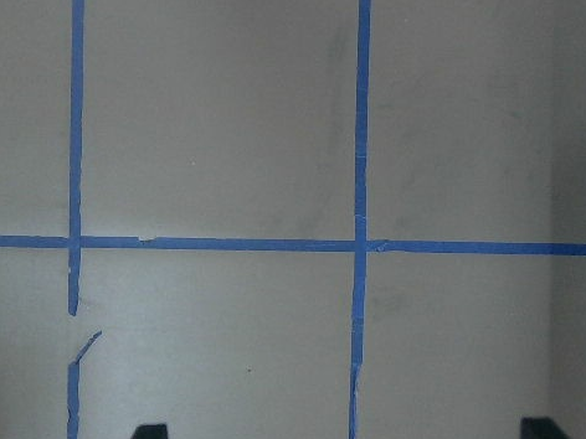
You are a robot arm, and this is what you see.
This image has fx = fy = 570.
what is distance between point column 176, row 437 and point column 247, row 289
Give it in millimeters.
approximately 144 millimeters
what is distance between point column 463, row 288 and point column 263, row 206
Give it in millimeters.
approximately 186 millimeters
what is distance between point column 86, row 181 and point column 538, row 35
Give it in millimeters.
approximately 405 millimeters
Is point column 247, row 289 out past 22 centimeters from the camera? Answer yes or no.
yes
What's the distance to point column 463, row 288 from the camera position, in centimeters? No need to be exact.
approximately 49 centimeters
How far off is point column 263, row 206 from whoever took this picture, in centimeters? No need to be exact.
approximately 49 centimeters
